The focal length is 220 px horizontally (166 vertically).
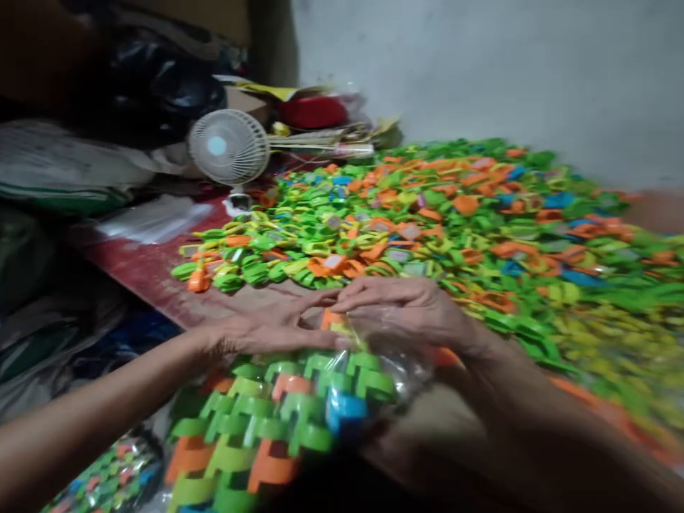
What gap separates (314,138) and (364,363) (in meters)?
0.934

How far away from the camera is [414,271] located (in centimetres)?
48.4

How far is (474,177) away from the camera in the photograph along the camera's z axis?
1.958 feet

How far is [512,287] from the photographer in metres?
0.526

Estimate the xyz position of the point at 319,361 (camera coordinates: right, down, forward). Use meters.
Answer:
(-0.023, 0.135, 0.215)

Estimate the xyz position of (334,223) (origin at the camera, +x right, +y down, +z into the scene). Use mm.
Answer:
(-22, -96, 497)

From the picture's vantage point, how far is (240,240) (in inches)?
18.78

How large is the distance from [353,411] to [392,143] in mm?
1193

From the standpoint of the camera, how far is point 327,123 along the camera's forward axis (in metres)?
1.003

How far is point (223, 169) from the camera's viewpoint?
536 millimetres

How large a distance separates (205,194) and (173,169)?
5.01 inches

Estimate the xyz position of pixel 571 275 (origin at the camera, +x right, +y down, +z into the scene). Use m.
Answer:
(0.451, 0.050, 0.538)

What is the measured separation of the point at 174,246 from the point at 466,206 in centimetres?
70.0

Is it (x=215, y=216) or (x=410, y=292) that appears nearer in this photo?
(x=410, y=292)

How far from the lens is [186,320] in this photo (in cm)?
35.3

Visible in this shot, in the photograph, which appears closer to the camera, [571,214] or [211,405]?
[211,405]

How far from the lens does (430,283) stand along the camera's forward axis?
0.693ft

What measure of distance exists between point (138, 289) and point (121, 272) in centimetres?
9.5

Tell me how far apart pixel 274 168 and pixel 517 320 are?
101.1 centimetres

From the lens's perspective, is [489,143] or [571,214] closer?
[571,214]

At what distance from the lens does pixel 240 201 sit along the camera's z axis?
71.7 cm

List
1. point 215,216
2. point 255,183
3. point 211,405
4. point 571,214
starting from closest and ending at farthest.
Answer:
point 211,405, point 571,214, point 215,216, point 255,183

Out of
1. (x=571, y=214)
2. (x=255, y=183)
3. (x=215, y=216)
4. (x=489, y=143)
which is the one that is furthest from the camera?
(x=489, y=143)
